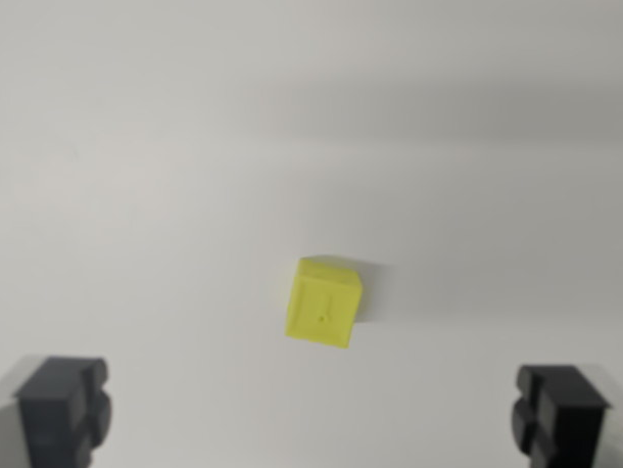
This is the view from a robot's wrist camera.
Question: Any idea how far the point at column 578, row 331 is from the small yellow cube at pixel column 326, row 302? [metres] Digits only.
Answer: 0.245

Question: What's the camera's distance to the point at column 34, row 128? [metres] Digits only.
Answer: 0.437

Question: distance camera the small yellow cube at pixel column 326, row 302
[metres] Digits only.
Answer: 0.423

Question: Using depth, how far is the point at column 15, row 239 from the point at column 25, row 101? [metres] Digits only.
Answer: 0.119

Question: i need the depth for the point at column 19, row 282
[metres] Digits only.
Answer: 0.466

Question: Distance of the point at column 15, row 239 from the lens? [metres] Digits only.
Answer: 0.457

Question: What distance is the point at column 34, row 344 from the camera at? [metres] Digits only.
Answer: 0.479

